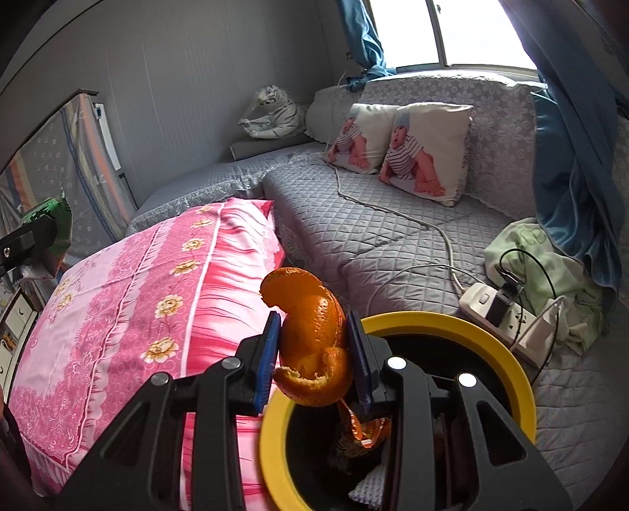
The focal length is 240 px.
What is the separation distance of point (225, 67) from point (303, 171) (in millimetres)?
1591

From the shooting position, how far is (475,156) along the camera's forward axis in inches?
26.53

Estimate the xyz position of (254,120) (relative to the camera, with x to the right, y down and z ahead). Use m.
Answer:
(-0.513, -1.158, 1.798)

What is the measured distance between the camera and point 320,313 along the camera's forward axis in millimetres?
109

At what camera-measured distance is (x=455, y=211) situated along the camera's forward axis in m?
0.663

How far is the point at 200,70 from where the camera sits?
1.549 m

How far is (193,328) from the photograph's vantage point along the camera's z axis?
10.19 inches

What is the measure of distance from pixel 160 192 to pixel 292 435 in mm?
1935

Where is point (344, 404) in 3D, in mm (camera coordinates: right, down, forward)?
(36, 176, 245)

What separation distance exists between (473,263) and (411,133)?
56.8 centimetres

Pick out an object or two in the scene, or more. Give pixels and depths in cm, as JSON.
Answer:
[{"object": "white striped plush tiger", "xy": [275, 114], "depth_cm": 183.1}, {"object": "white power strip", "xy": [510, 316], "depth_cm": 28.9}]

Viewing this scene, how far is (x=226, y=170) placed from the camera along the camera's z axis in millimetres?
1628

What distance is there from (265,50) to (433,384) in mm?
2606

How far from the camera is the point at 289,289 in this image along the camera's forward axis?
126 mm

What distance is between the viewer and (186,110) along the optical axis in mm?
1707

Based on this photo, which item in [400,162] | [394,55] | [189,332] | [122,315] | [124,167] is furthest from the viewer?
[124,167]

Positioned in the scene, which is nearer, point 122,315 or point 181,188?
point 122,315

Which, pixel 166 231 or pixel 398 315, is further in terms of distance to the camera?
pixel 166 231
